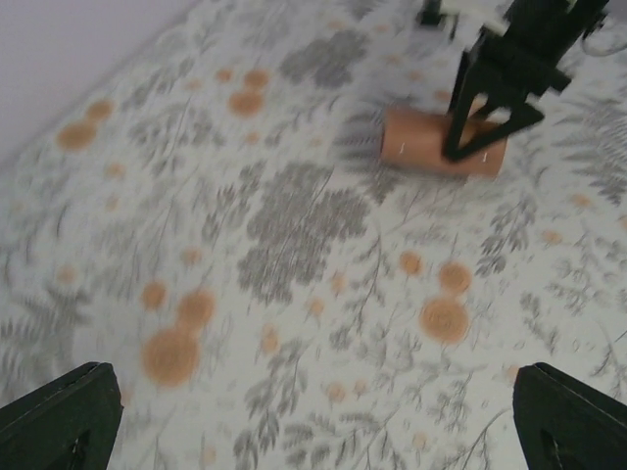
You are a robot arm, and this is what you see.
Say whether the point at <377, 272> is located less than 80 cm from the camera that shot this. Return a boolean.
true

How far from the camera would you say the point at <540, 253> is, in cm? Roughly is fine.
It's roughly 38 cm from the lens.

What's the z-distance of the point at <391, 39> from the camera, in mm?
The camera is 529 mm from the point at <391, 39>.

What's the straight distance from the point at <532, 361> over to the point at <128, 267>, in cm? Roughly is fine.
Somewhere around 34 cm.

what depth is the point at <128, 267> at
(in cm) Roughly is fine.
Roughly 36 cm.

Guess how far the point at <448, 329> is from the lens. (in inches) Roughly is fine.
It's 14 in away.

